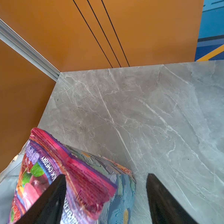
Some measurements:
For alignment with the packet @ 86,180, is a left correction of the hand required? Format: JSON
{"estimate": true}
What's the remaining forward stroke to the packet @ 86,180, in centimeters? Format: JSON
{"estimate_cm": 1.5}
